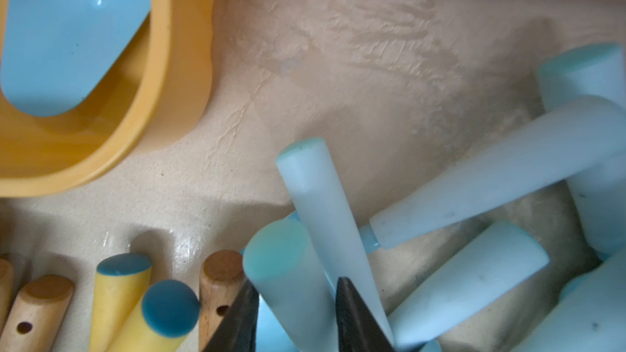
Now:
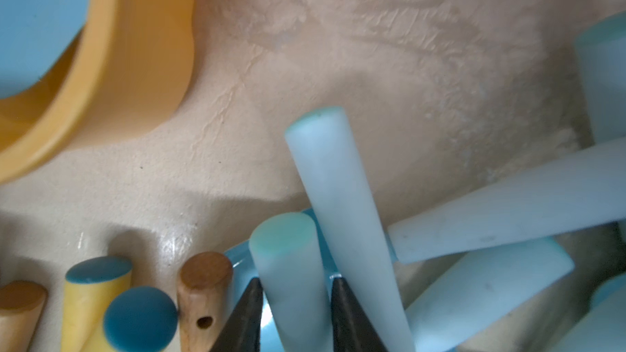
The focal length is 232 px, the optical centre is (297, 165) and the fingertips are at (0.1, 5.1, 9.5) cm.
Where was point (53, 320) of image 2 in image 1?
[78, 311]
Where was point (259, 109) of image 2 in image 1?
[266, 125]
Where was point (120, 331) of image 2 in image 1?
[155, 314]
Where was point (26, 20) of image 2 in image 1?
[74, 48]
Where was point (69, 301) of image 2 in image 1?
[99, 291]
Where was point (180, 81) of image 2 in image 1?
[201, 103]
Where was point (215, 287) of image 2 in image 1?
[233, 280]
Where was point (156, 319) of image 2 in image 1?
[183, 306]
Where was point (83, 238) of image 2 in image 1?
[108, 236]
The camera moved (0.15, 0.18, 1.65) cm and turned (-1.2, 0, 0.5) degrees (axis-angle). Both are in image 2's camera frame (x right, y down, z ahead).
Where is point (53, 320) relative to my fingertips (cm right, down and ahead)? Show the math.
Same point in image 1: (78, 311)
Lens distortion: small
With the camera's turn undone = (78, 311) rotated by (1.2, 0, -0.5) degrees = (82, 306)
Parallax in x = 82 − 53 = 29 px
Pixels from centre = 82 − 297 = -215 px
Depth = (focal length × move right − pixels from centre × move ahead) / parallax = (232 × 0.15 − (-215) × 1.65) / 29 = (34.8 − (-354.75)) / 29 = 389.55 / 29 = 13.4 cm
Right of the camera ≈ -14.2 cm
Down from the camera ≈ 8.4 cm
Offset = (right, down, depth) − fingertips = (-14.2, 8.4, 13.4) − (0.1, 5.1, 9.5) = (-14.3, 3.3, 3.9) cm
If I closed now, would that point be between the fingertips? no
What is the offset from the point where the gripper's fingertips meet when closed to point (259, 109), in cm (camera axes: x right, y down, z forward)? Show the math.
Same point in image 1: (266, 125)
Lens distortion: small, but non-square pixels can throw off triangulation
Depth by eye ≈ 11.7 cm
Right of the camera ≈ -1.9 cm
Down from the camera ≈ -2.6 cm
Offset = (right, down, depth) − fingertips = (-1.9, -2.6, 11.7) − (0.1, 5.1, 9.5) = (-2.0, -7.7, 2.2) cm
If I closed now, would that point be between the fingertips? no
